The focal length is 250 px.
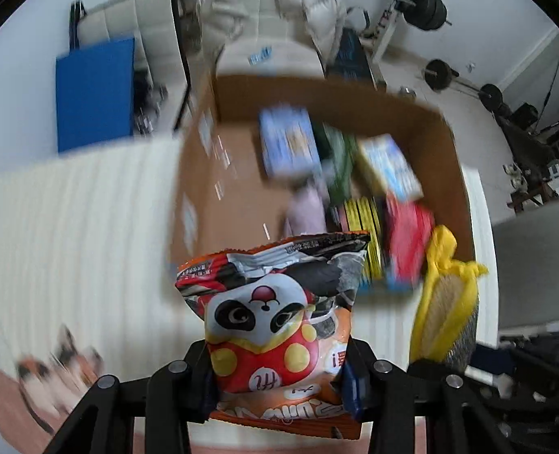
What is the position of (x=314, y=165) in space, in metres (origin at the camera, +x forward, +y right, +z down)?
(0.306, 0.044, -0.077)

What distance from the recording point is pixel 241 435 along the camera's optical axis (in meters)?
0.24

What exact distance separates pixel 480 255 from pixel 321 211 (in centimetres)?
33.3

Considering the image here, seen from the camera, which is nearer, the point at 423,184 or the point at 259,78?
the point at 259,78

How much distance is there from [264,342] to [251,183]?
0.904 ft

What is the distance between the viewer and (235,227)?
1.028 ft

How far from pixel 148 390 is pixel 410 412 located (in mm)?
78

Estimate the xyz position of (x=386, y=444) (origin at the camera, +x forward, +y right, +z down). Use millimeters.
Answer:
(38, 26, 51)

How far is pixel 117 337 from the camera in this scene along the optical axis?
264 mm

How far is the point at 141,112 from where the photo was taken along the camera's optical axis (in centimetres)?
69.3

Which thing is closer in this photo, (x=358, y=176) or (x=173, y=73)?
(x=358, y=176)

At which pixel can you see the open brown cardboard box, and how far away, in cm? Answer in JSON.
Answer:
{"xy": [235, 187], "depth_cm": 32.9}

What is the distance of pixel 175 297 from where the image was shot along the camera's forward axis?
0.29 m

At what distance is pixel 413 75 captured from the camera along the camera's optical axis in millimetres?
1536

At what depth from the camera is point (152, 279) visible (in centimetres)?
29.4

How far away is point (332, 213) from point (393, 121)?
18.0cm

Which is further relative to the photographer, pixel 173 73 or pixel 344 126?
pixel 173 73

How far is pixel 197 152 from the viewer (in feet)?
0.89
